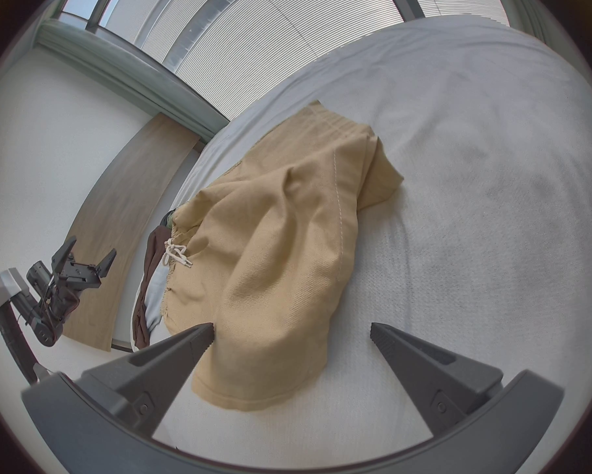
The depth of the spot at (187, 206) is 27 cm.
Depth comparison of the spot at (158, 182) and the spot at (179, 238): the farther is the spot at (158, 182).
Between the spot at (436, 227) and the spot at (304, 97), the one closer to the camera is the spot at (436, 227).
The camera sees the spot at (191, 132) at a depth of 105 cm.
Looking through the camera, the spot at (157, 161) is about 85 cm away.
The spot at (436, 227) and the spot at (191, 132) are 153 cm apart.
